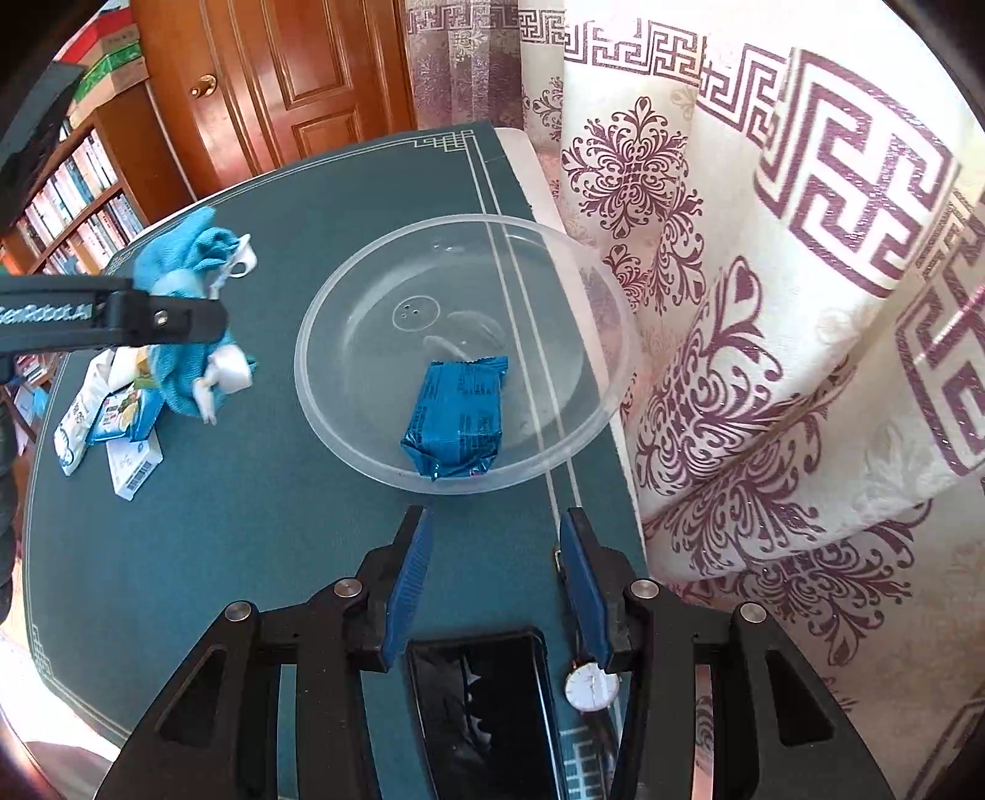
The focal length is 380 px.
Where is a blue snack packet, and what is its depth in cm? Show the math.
Pixel: (459, 415)
Edges: (411, 414), (501, 421)
Apparent size = √((501 - 411)² + (421 - 414)²) = 90 px
Actual size ≈ 4.5 cm
Depth = focal length × actual size / apparent size = 380 × 4.5 / 90 = 19.0 cm
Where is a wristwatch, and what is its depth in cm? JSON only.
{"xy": [591, 688], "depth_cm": 16.1}
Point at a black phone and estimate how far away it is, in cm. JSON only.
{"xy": [487, 707], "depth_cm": 15.7}
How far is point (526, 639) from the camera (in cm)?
17.3
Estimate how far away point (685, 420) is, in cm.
14.2
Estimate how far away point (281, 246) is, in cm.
33.3
